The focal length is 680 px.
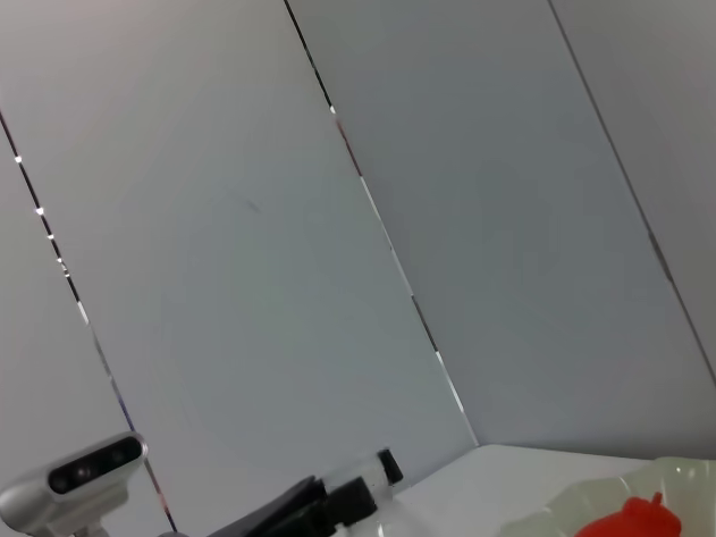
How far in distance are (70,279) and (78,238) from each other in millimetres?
49

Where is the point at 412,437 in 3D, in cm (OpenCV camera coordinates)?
(7.4, 22.9, 93.1)

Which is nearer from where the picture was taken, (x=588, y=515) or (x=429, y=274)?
(x=588, y=515)

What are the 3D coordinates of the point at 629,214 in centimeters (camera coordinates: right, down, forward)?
(24.4, -4.9, 62.1)

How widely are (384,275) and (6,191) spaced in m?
0.475

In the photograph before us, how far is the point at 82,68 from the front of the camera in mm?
844

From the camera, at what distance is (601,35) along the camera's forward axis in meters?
0.585

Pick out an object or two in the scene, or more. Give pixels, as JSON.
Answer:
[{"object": "stand", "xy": [89, 531]}]

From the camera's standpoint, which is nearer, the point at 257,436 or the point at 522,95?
the point at 522,95

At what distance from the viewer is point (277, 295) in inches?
35.15

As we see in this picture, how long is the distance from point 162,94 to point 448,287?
1.438ft

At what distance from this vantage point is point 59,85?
83.1 cm

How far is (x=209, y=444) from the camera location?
83.5 centimetres

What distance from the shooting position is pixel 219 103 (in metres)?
0.903

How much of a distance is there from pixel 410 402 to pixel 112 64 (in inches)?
22.80

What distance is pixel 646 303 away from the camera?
0.637 metres

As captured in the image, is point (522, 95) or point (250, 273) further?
point (250, 273)

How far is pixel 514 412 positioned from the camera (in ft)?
2.832
